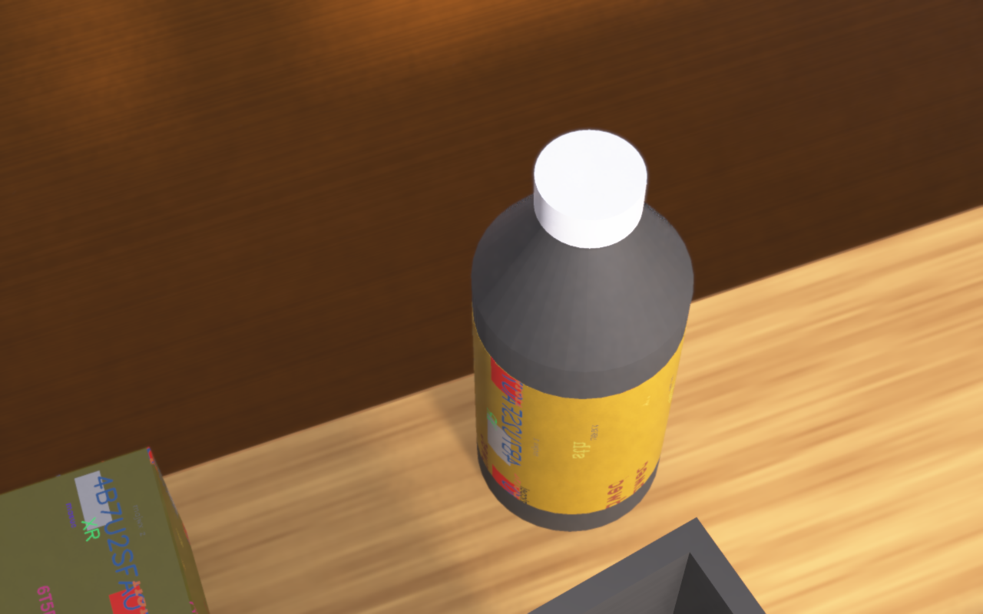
The distance between the lens and the bottle at column 577, row 337 is forty-three centimetres.
In the real scene, the bottle at column 577, row 337 and the surface at column 104, row 527 are separated by sixteen centimetres, point to point.
The image puts the surface at column 570, row 263 at a depth of forty-two centimetres.
The direct distance between the surface at column 570, row 263 and the surface at column 644, row 307 works out to three centimetres.
Given the surface at column 221, row 450 and the surface at column 633, row 569, the farther one from the lens is the surface at column 221, row 450.
